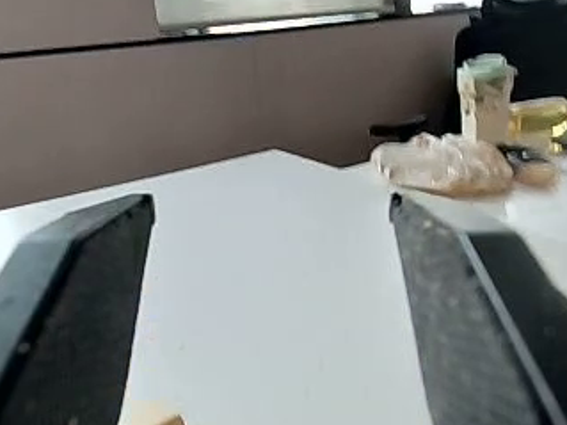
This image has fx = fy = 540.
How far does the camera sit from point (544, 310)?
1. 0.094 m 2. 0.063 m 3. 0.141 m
2. 0.063 m

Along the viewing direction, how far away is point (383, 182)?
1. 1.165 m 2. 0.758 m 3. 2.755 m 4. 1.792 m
2. 0.758 m

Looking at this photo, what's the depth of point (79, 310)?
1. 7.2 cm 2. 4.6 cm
1. 7.2 cm

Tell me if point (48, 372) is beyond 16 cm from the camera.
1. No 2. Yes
1. No

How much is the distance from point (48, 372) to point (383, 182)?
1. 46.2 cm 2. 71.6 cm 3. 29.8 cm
2. 71.6 cm

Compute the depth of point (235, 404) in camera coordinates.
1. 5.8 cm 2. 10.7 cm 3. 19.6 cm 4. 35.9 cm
4. 35.9 cm

